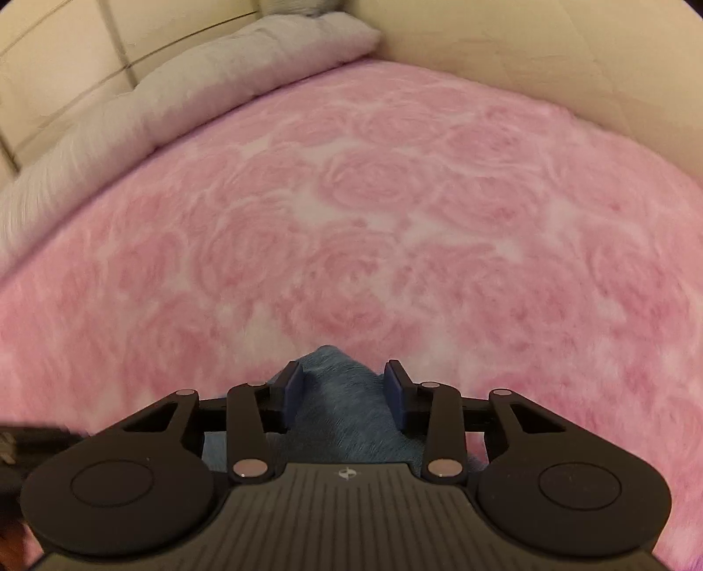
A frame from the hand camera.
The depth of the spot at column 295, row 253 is 27.7 centimetres.
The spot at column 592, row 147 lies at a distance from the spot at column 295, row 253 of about 37.2 centimetres.
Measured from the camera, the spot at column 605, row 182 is 24.8 centimetres away.
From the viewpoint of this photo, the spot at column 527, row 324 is 18.9 centimetres away.
